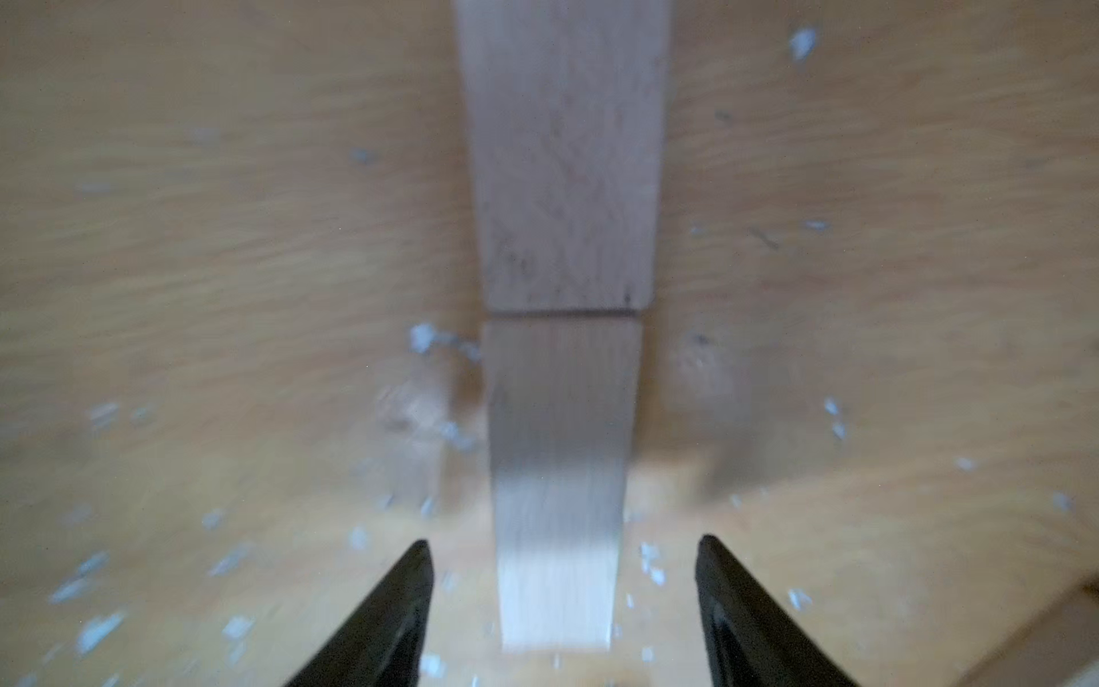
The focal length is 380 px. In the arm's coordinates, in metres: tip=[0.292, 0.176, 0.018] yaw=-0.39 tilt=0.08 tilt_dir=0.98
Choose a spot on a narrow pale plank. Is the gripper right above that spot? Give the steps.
Narrow pale plank: pixel (577, 464)
Where the gripper would land: (557, 559)
Error right in the image ≈ 0.004 m
Error up in the image ≈ 0.028 m
Image right, in the arm's axes = (cos(yaw), sin(yaw)) = (cos(-0.39), sin(-0.39)) = (0.925, -0.380)
Image up, in the arm's axes = (-sin(yaw), cos(yaw)) = (0.380, 0.925)
Move = error right × image right + error up × image up = 0.004 × (0.925, -0.380) + 0.028 × (0.380, 0.925) = (0.014, 0.024) m
New position = tip + move = (0.292, 0.176) + (0.014, 0.024) = (0.306, 0.200) m
Length of the move = √(0.014² + 0.024²) = 0.028 m
Lined up (within 0.02 m)? 0.028 ≥ 0.02, so no
